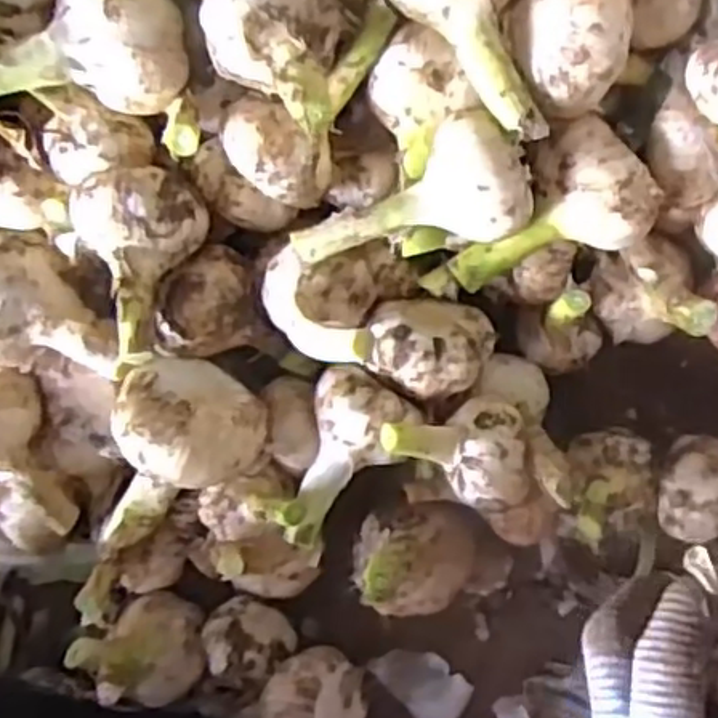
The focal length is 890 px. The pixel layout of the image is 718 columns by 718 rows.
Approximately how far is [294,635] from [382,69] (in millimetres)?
287

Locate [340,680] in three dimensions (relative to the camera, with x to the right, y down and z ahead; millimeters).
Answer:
(-7, 157, 449)

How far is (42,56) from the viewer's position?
14.92 inches

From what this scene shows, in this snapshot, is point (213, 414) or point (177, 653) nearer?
point (213, 414)

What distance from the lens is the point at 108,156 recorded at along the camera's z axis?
427 millimetres

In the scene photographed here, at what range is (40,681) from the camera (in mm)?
503

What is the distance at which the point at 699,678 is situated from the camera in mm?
274

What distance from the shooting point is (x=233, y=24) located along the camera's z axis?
356 mm

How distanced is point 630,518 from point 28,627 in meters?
0.336

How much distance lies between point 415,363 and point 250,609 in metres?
0.168

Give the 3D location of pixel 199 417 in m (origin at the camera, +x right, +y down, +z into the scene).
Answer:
(-0.067, 0.025, 0.399)

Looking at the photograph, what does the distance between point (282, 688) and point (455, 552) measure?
0.338 feet

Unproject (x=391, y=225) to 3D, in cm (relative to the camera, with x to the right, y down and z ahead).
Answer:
(1.5, -5.6, 37.3)

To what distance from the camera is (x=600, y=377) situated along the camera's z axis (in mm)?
460

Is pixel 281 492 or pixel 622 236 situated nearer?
pixel 622 236

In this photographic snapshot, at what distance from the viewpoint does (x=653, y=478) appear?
0.419 meters

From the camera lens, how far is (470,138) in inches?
13.74

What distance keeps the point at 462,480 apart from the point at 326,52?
194 millimetres

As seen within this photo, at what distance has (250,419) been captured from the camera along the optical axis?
16.35 inches

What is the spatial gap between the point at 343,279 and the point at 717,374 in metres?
0.198
